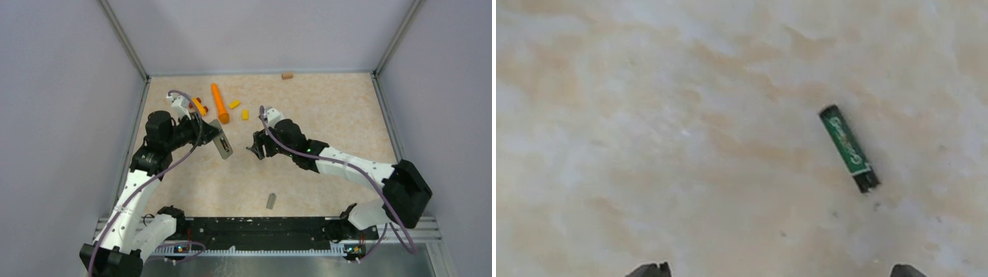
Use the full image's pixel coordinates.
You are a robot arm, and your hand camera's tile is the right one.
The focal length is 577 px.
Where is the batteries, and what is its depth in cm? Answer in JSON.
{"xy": [848, 148], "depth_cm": 26.1}
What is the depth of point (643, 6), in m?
0.296
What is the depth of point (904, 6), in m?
0.272
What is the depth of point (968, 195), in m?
0.258
